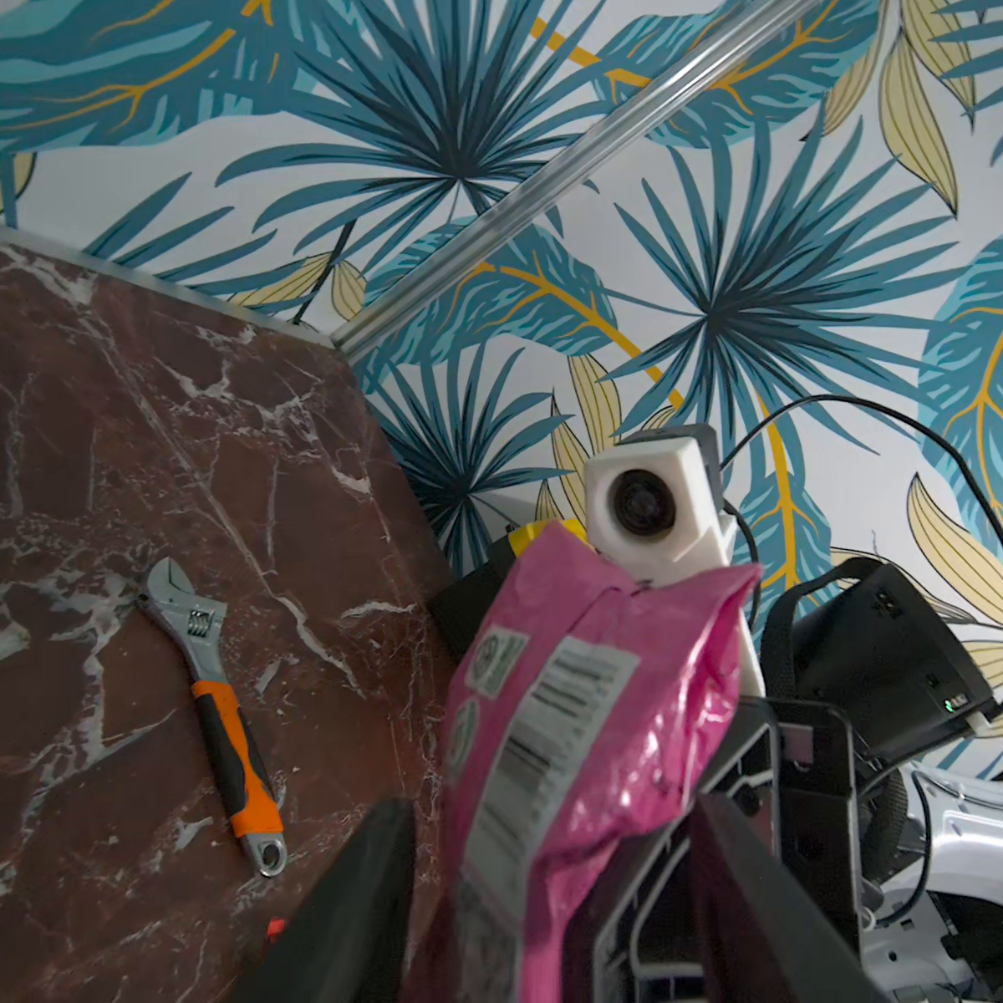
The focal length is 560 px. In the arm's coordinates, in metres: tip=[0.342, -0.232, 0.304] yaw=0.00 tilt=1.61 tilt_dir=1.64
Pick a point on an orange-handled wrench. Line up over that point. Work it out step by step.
Orange-handled wrench: at (222, 721)
Where the gripper would land: left of the image
Gap right in the image ≈ 0.031 m
Gap up in the image ≈ 0.210 m
Image right, in the arm's axes = (cos(yaw), sin(yaw)) = (cos(0.00), sin(0.00)) = (1.000, 0.000)
Image up, in the arm's axes = (-sin(yaw), cos(yaw)) = (0.000, 1.000)
Move = gap right · image right + gap up · image up = 0.031 · (1.000, 0.000) + 0.210 · (0.000, 1.000) = (0.031, 0.210) m
Goal = tip + move = (0.342, -0.232) + (0.031, 0.210) = (0.373, -0.022) m
Length of the move = √(0.031² + 0.210²) = 0.212 m
Lined up before the move (within 0.02 m)? 0.212 ≥ 0.02, so no
